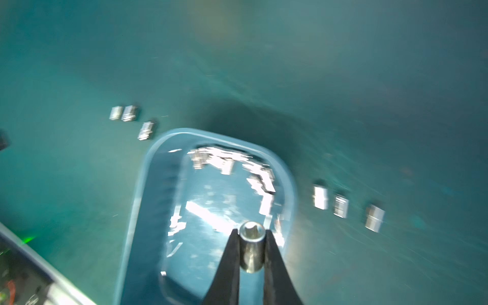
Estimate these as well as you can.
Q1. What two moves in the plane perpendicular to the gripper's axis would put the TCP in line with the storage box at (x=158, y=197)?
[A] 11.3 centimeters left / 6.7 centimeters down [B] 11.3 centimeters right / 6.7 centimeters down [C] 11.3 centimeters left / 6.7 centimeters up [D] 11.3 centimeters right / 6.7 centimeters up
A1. A

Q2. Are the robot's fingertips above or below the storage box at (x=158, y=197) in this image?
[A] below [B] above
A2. A

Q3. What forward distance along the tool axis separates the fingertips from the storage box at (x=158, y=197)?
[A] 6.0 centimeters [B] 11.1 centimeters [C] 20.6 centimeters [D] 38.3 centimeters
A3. B

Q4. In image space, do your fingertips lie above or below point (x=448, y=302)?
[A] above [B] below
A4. A

